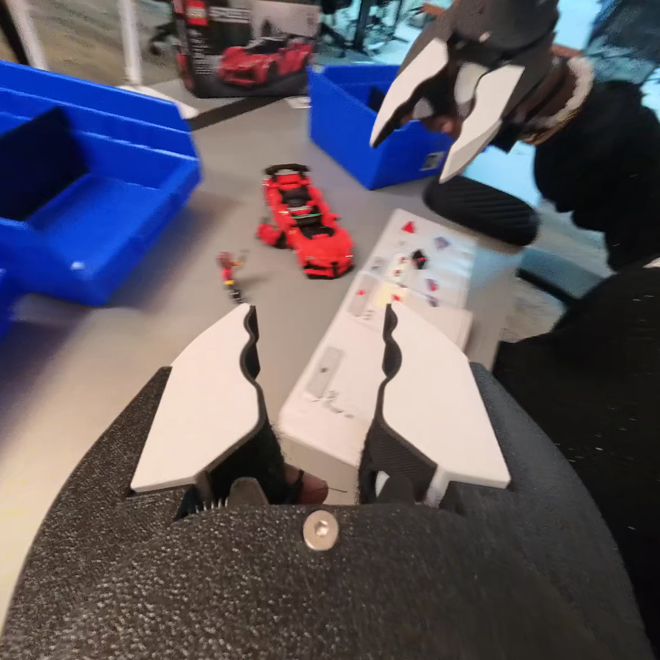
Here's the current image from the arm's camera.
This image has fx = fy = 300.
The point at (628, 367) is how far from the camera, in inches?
9.4 in
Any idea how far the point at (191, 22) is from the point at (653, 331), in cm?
75.8 cm
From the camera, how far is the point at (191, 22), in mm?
488 mm
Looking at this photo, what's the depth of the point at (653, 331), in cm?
23.6 cm
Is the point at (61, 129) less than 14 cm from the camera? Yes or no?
No
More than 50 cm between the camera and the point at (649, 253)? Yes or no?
No
